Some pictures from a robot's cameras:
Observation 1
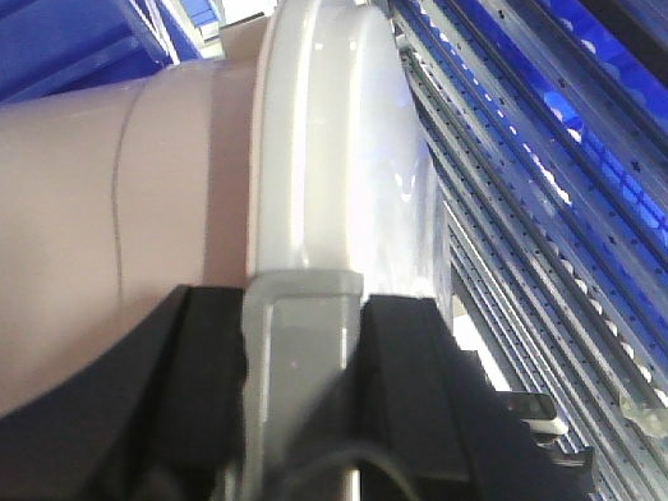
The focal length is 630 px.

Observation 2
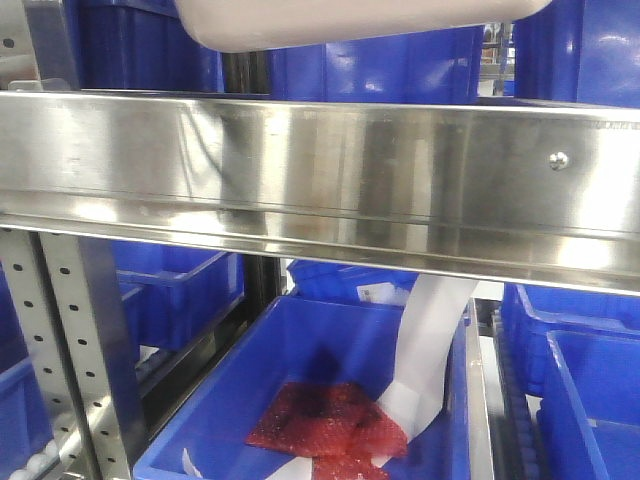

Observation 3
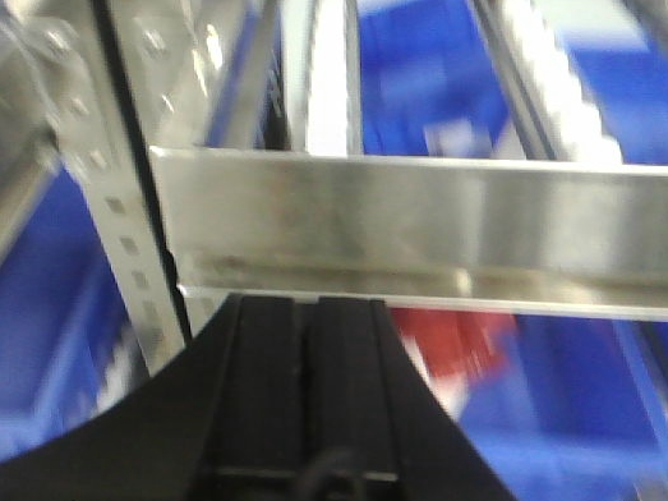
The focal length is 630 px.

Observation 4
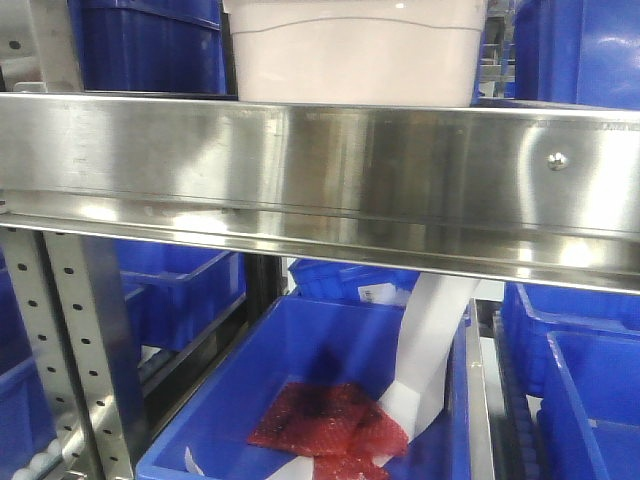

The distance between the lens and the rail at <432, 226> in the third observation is 32.3 centimetres.
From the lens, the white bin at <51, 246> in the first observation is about 15.9 centimetres away.
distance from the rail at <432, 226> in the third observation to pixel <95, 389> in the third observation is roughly 60.4 centimetres
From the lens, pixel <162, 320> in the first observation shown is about 10.0 centimetres away.
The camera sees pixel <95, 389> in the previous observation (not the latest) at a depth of 78.3 centimetres.
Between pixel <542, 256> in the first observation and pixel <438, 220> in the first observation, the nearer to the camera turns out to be pixel <438, 220> in the first observation.
